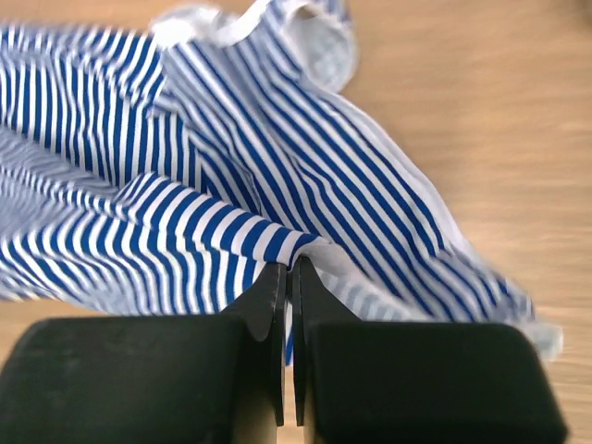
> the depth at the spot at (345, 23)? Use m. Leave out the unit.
0.210
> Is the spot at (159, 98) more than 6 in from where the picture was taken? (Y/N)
Y
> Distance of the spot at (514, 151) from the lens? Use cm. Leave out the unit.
22.5
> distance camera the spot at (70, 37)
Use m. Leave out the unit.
0.274
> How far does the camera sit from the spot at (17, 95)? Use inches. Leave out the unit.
11.1
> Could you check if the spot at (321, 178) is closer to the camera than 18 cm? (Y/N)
N
